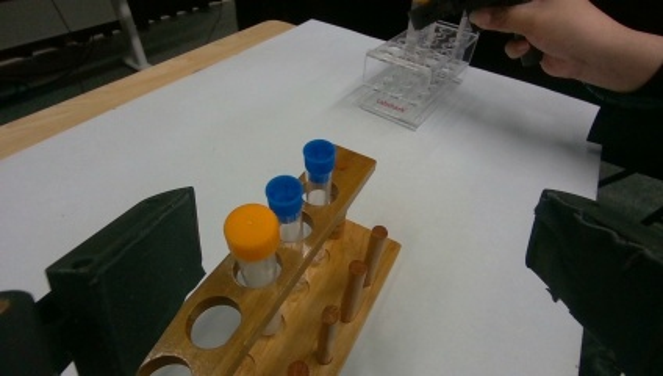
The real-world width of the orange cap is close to 2.0 cm.
